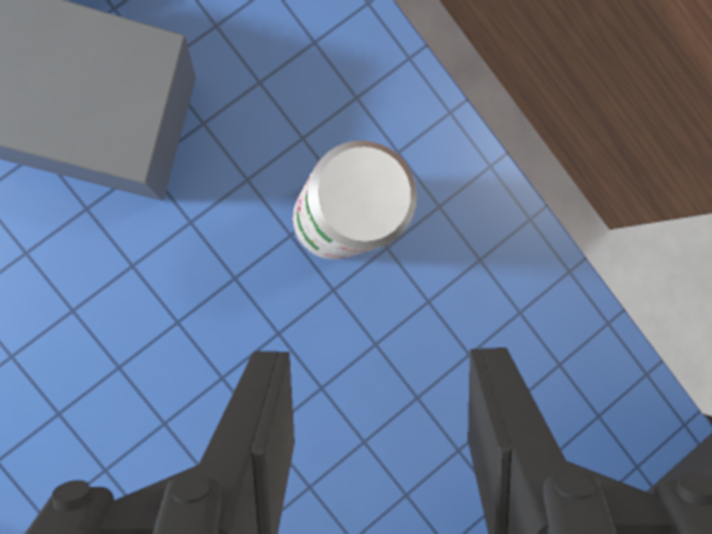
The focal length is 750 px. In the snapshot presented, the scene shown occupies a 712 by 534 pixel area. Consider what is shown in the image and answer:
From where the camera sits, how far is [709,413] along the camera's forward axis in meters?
1.30

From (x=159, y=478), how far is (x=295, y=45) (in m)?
0.29

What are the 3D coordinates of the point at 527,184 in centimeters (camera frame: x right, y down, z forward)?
(11.7, -5.6, 51.0)

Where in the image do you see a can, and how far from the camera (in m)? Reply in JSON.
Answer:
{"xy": [355, 200], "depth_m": 0.358}

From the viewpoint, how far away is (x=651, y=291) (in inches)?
50.67

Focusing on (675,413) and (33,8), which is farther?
(675,413)

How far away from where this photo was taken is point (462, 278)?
19.77 inches

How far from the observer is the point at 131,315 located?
47.2cm

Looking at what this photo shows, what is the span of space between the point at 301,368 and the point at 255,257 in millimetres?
78

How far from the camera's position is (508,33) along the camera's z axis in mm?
1130

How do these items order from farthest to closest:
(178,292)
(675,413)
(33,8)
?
(675,413), (178,292), (33,8)

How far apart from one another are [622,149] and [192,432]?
2.689 feet

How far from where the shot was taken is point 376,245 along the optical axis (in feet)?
1.19

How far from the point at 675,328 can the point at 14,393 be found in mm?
1127

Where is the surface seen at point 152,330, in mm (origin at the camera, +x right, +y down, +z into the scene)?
(-128, 40, 473)

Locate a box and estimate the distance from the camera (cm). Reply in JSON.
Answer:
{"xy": [71, 92], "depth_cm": 39.0}

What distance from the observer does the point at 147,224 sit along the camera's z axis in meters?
0.47

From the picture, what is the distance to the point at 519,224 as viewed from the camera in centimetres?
50.9
